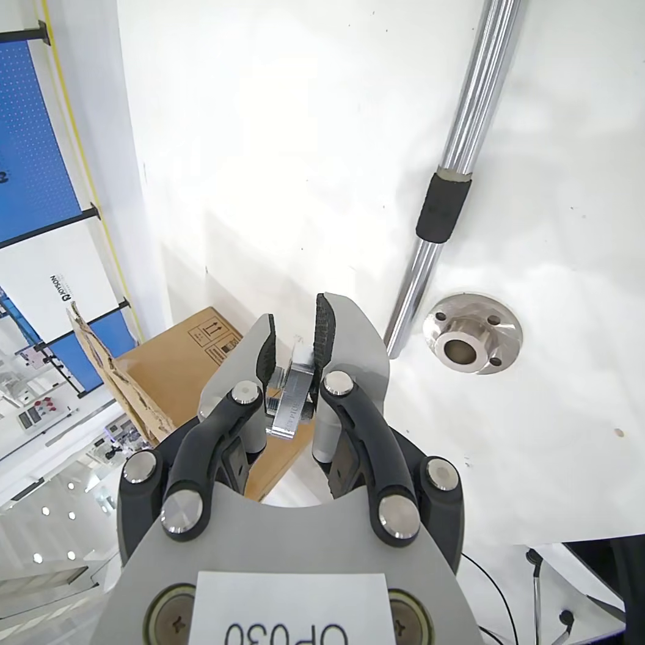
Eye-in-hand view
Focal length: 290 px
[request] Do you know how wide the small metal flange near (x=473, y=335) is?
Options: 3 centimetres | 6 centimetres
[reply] 6 centimetres
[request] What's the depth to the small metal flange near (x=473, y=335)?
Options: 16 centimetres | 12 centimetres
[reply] 16 centimetres
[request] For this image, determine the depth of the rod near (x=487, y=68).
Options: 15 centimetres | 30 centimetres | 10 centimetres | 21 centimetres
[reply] 10 centimetres
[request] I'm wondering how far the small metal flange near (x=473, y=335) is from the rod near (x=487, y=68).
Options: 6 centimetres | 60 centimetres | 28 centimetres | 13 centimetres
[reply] 13 centimetres
